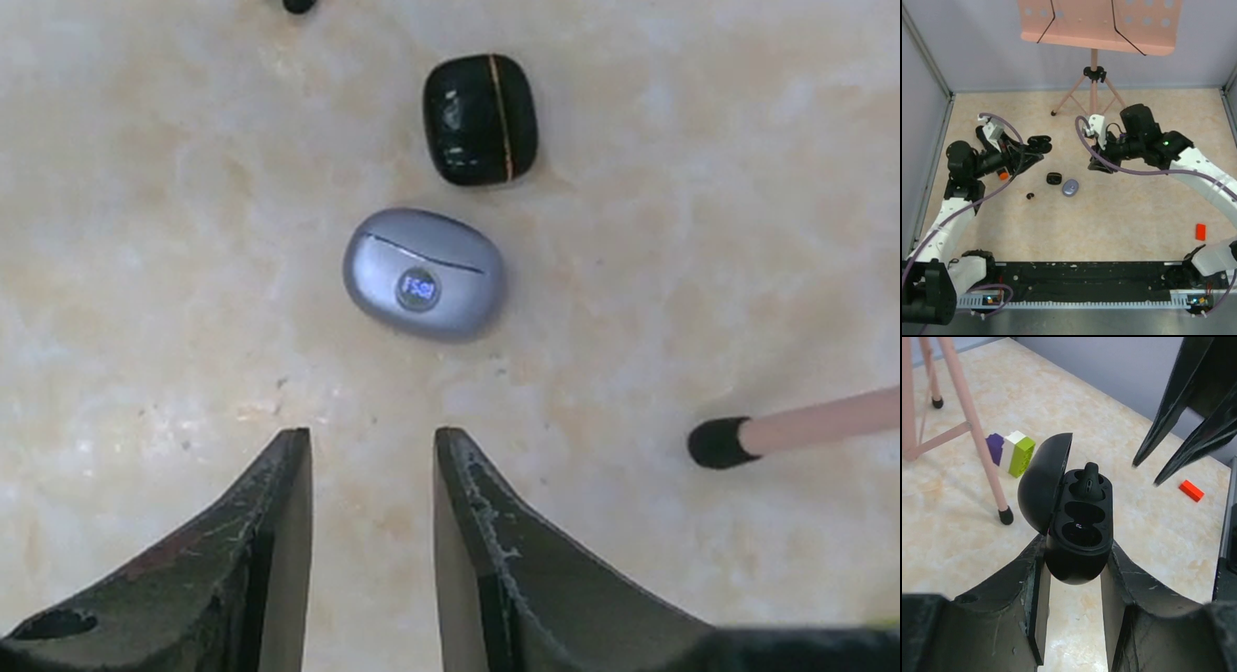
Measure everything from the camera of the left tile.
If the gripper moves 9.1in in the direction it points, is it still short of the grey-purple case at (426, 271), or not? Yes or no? no
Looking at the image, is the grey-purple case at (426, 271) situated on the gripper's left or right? right
